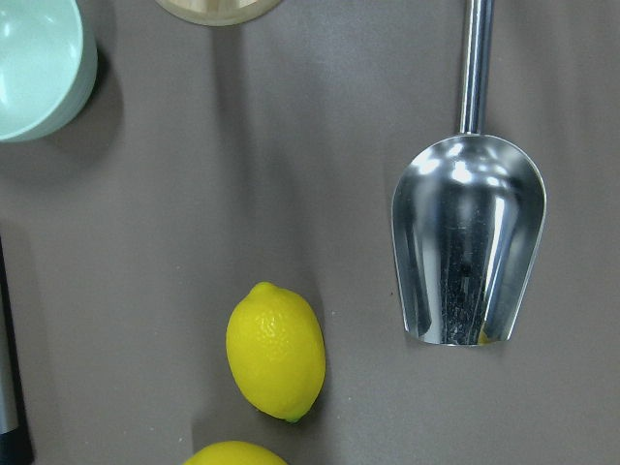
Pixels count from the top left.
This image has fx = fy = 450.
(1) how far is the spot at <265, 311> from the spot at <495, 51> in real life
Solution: About 10.0 in, straight-line.
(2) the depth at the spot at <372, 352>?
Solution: It's 13.2 in away.
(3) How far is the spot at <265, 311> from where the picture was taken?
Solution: It's roughly 11.4 in from the lens.
